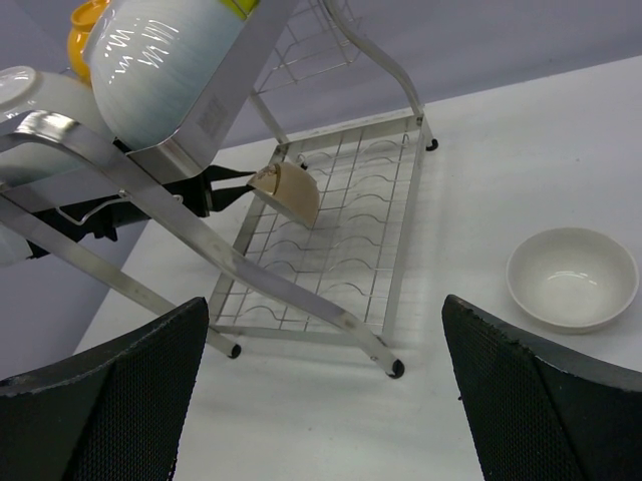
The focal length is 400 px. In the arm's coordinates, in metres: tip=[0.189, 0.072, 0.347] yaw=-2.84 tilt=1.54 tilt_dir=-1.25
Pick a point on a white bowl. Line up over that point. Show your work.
White bowl: at (572, 278)
Where the gripper would land: (483, 452)
Gap right in the image: about 0.135 m
Gap up in the image: about 0.164 m
Image right, in the arm's axes = (cos(yaw), sin(yaw)) = (cos(-2.84), sin(-2.84)) = (-0.955, -0.297)
Image up, in the arm's axes = (-sin(yaw), cos(yaw)) = (0.297, -0.955)
Move = gap right * image right + gap up * image up = 0.135 * (-0.955, -0.297) + 0.164 * (0.297, -0.955) = (-0.080, -0.197) m
New position = tip + move = (0.189, 0.072) + (-0.080, -0.197) = (0.109, -0.125) m
Distance to move = sqrt((-0.080)^2 + (-0.197)^2) = 0.213 m
Lined up to begin with (within 0.02 m)? 0.213 >= 0.02, so no
